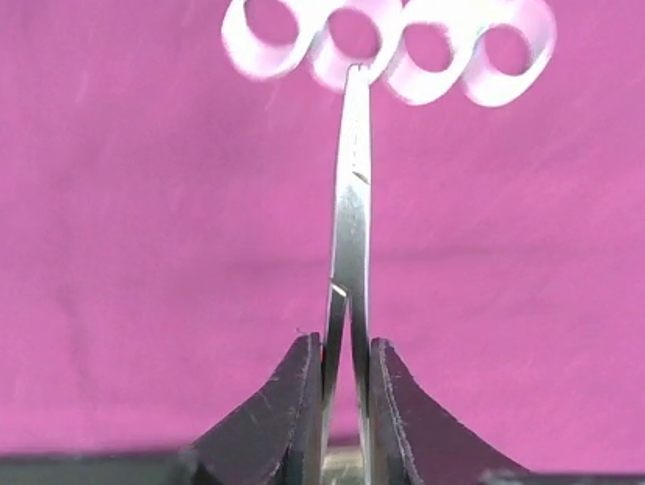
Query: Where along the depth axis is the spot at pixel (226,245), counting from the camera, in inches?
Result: 9.0 inches.
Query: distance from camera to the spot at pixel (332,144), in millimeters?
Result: 215 millimeters.
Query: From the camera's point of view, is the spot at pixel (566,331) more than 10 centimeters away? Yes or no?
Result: Yes.
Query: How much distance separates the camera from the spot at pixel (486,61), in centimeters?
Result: 20.6 centimeters.
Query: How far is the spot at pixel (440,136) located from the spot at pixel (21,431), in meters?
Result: 0.206 meters.
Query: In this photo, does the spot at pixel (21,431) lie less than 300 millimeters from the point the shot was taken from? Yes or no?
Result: Yes.
